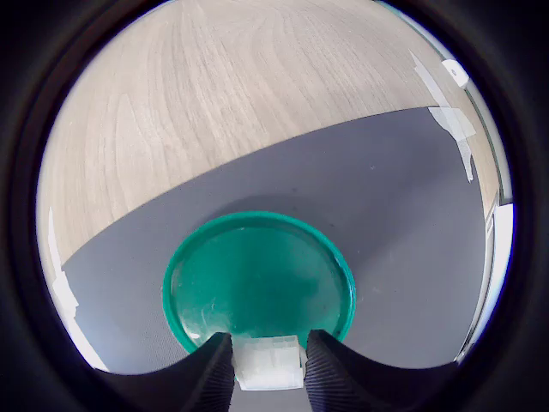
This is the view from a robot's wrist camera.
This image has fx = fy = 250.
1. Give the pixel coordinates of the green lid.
<257, 275>
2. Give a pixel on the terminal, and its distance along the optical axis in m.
I don't see the terminal anywhere in the frame.
